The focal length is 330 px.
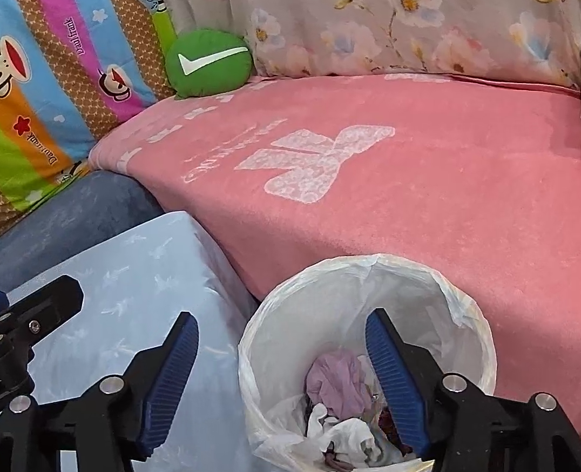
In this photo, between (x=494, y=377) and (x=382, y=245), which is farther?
(x=382, y=245)

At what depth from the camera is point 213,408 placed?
296mm

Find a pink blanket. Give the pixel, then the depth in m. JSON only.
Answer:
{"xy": [442, 199], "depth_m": 0.408}

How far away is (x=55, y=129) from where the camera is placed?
2.942 feet

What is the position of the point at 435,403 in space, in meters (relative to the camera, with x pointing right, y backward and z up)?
(0.038, -0.073, -0.043)

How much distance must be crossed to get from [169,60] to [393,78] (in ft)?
2.878

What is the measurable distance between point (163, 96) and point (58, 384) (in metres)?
1.195

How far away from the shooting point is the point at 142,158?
0.807m

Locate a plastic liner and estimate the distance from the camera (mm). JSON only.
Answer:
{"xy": [464, 307], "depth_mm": 293}

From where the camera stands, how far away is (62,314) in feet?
0.375

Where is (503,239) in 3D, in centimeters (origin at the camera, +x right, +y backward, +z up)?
(24.4, -32.8, -0.4)

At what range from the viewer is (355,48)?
2.970 feet

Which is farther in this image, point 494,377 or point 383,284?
point 383,284

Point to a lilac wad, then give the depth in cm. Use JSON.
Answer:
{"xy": [337, 379], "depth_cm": 39.6}

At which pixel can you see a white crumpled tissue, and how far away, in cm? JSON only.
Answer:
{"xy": [348, 433], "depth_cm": 33.8}

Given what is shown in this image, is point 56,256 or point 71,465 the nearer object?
point 71,465

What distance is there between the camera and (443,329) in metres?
0.345

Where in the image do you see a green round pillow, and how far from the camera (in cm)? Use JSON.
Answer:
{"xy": [208, 62], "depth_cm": 115.1}

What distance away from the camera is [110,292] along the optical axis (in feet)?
1.554

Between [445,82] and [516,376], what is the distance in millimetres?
731

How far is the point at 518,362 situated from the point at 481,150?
0.339 m

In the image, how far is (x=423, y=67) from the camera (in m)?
0.815
